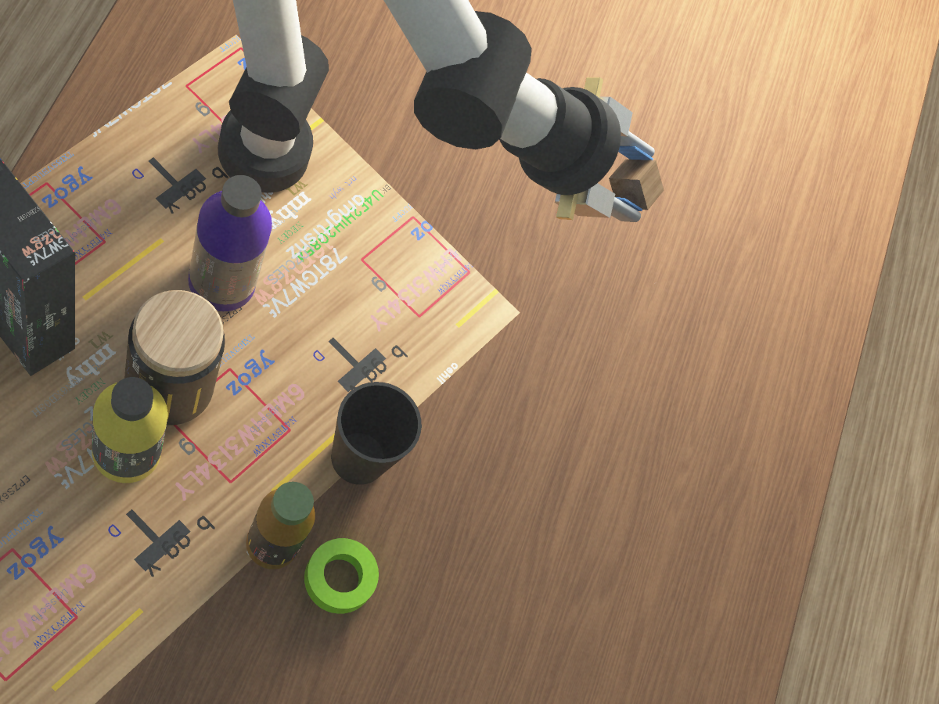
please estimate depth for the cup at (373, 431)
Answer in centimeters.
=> 119.4 centimeters
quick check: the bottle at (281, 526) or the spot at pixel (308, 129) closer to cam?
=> the bottle at (281, 526)
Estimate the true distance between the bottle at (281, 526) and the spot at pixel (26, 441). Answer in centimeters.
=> 23.7 centimeters
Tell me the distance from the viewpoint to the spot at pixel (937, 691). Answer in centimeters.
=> 218.5 centimeters
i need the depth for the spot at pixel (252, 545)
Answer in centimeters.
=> 111.8 centimeters
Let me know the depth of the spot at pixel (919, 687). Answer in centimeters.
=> 217.9 centimeters
